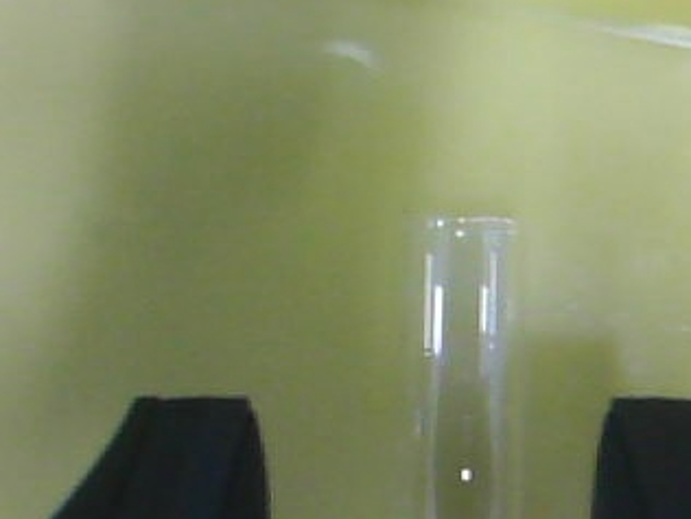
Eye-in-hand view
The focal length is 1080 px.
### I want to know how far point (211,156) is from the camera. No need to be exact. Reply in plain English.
174 mm from the camera.

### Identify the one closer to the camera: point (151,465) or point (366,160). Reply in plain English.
Point (151,465) is nearer the lens.

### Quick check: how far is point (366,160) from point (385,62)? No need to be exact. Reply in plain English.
My estimate is 16 mm.

